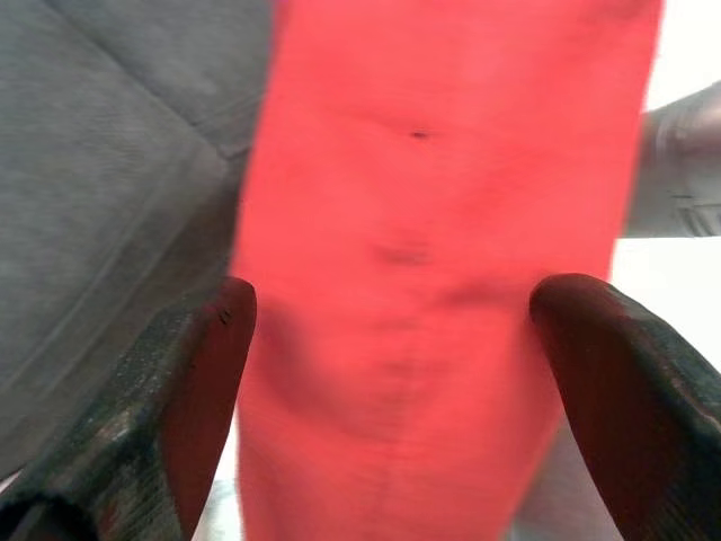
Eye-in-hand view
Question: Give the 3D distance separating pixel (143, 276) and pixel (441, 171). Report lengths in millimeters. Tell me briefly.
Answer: About 376mm, straight-line.

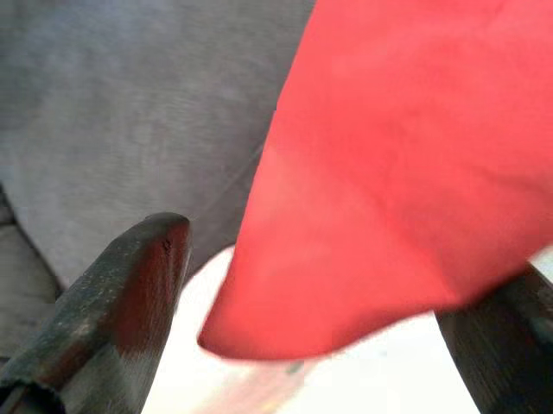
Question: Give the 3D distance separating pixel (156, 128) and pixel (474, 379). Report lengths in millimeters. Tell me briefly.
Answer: About 332mm, straight-line.

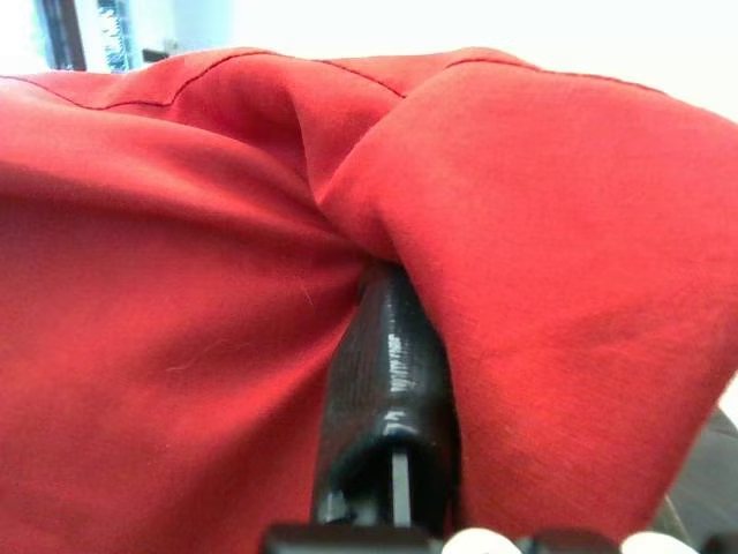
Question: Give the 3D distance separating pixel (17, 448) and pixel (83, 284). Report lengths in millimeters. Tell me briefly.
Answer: About 29mm, straight-line.

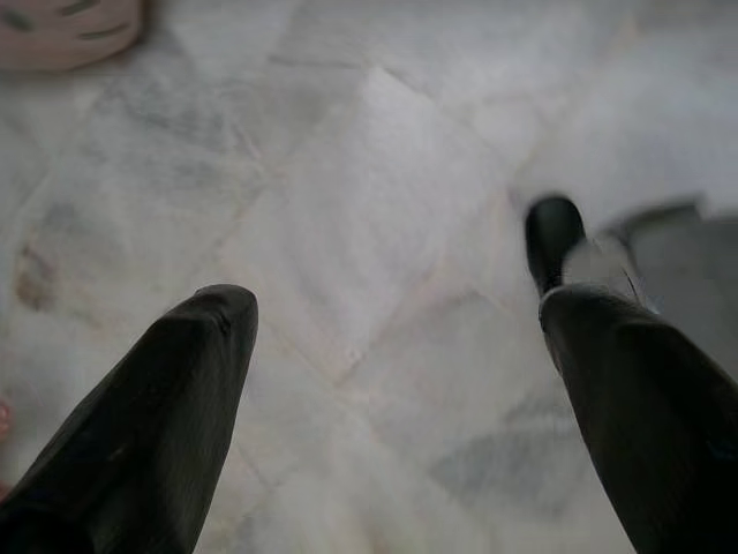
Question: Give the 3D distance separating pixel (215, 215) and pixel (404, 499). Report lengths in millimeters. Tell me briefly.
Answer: About 488mm, straight-line.

